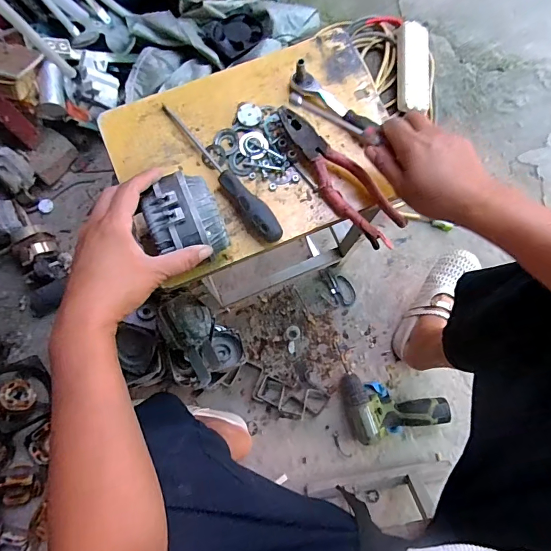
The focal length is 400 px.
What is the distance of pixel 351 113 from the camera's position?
0.482m

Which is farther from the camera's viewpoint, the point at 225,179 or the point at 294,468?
the point at 294,468

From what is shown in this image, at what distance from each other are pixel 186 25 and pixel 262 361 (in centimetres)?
78.6

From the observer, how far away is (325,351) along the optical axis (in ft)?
2.810

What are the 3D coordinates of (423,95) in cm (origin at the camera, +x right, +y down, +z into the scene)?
(35.5, -43.4, 96.2)

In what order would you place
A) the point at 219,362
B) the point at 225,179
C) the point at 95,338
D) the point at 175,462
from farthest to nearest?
the point at 219,362 → the point at 225,179 → the point at 175,462 → the point at 95,338

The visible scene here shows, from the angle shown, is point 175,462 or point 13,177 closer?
point 175,462

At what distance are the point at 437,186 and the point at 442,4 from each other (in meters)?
1.039

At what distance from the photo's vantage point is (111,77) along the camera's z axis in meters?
0.873

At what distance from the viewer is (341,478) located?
80.4 cm

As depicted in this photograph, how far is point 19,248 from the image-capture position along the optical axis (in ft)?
2.649

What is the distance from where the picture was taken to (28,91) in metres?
0.805

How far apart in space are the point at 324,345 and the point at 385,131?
1.770ft

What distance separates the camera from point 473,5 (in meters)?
1.102

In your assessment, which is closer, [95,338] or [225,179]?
[95,338]

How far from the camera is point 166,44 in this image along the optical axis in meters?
0.907

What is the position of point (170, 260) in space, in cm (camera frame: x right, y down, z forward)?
(-9.5, -1.4, 36.2)

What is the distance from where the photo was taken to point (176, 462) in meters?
0.403

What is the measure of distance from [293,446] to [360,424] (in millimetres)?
146

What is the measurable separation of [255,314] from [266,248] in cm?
44.0

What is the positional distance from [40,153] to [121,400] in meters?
0.766

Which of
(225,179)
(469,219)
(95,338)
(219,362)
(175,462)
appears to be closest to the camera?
(95,338)

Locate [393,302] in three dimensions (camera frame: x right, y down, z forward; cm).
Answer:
(26.9, 6.2, 90.7)
